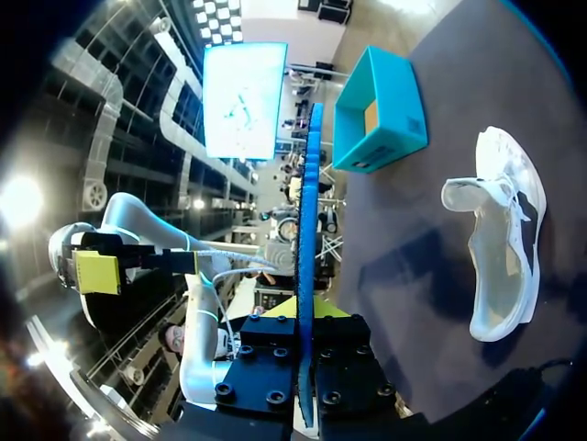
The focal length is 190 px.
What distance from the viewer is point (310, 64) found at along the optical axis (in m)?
4.354

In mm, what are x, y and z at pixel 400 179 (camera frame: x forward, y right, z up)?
(491, 266, 131)

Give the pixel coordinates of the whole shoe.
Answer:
(500, 239)

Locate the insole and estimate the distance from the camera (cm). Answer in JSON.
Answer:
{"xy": [304, 266], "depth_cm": 6.7}

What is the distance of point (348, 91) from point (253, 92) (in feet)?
3.211

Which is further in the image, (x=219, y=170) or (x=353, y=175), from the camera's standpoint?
(x=219, y=170)

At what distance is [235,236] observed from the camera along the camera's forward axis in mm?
6388

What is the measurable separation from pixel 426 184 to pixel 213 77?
1.582 metres

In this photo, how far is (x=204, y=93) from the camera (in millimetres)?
1111

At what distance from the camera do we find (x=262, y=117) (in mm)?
1352

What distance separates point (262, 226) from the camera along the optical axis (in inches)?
247.62

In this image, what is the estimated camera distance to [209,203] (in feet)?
19.877

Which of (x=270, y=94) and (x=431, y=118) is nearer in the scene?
(x=431, y=118)

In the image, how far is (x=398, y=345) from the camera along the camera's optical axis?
0.403m

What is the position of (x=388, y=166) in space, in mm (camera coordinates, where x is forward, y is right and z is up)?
(554, 260, 187)

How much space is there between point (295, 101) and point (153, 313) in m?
7.846

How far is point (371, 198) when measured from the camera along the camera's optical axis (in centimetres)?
66.9

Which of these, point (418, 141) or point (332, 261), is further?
point (332, 261)

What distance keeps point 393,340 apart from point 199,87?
6297 millimetres
